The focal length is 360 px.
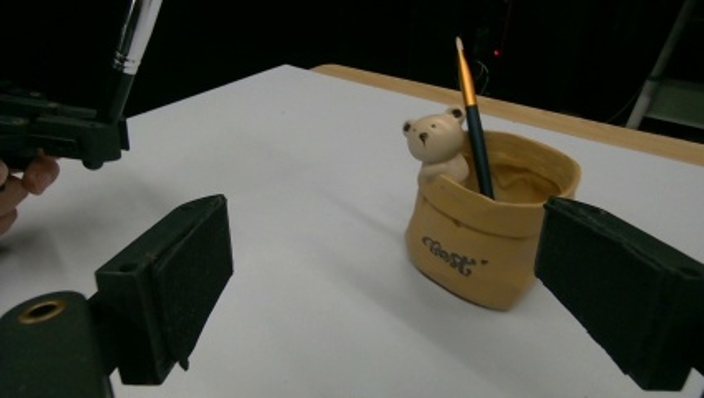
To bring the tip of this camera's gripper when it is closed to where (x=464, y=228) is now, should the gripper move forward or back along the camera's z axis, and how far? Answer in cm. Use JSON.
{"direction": "forward", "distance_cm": 6.7}

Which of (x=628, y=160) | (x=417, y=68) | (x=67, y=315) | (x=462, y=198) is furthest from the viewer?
(x=417, y=68)

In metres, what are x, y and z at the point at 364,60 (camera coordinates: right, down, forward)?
(0.057, -0.587, 1.530)

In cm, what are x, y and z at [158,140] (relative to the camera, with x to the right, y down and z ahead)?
(-22.1, -6.7, 41.2)

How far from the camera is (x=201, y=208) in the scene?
3.30 inches

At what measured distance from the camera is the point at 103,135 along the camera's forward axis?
0.212 m

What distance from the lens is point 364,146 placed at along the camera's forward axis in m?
0.372

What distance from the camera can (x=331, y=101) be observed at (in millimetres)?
472

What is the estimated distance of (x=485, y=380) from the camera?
173 mm

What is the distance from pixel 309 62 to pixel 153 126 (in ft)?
3.432

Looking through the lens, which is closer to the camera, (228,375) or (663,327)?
(663,327)

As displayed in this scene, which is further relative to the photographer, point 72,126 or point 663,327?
point 72,126

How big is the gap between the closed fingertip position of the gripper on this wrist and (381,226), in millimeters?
159

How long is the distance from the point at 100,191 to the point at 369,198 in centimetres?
25.0

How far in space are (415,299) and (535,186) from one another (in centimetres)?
9.6

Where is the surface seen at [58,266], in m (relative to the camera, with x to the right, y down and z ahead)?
(-0.210, 0.049, 0.257)

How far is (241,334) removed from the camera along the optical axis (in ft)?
0.666

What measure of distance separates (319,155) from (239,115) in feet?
0.513

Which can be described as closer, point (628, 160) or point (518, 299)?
point (518, 299)

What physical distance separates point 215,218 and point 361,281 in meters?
0.156

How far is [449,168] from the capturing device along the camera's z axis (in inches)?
7.04

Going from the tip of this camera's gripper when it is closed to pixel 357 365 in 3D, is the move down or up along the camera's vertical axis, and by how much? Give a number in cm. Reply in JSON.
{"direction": "down", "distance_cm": 7.9}

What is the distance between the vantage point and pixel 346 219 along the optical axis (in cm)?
27.8

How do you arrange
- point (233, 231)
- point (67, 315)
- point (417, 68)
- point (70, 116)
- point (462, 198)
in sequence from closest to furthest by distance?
point (67, 315) < point (462, 198) < point (70, 116) < point (233, 231) < point (417, 68)

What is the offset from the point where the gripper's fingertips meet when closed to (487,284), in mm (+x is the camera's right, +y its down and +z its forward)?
(63, 39, 78)

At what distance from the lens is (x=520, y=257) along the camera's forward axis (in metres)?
0.178

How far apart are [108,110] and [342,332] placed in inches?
7.42
